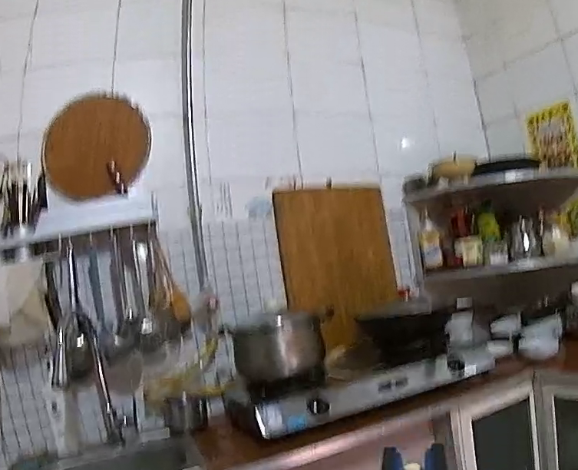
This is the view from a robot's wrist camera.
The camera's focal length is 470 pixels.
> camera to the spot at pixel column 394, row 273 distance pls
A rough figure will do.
1.8 metres.
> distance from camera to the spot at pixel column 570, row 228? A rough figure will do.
1.6 metres.
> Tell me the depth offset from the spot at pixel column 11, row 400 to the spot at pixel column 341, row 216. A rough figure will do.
0.5 metres.
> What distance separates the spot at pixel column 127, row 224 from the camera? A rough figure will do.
1.4 metres.
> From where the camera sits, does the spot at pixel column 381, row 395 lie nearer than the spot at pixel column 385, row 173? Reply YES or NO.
YES.
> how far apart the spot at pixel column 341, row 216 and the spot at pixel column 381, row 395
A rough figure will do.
0.8 metres.
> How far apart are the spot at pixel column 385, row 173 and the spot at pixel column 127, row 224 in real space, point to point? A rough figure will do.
1.0 metres.
